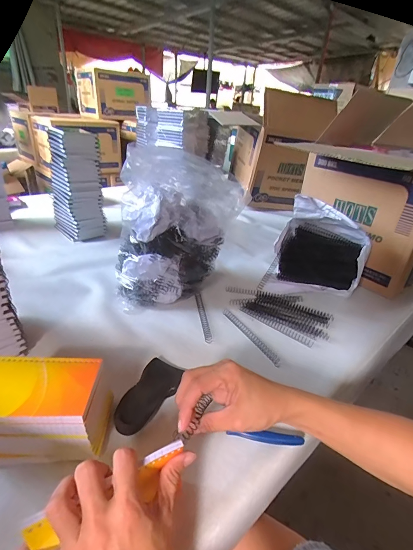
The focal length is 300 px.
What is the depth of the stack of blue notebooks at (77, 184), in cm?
82.7
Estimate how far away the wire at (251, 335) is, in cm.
54.2
